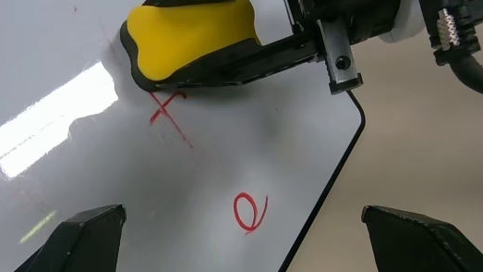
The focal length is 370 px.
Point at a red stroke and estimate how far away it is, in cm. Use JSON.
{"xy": [249, 228], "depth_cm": 22.4}
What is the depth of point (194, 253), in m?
0.202
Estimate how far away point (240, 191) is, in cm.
22.4
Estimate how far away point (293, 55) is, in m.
0.168
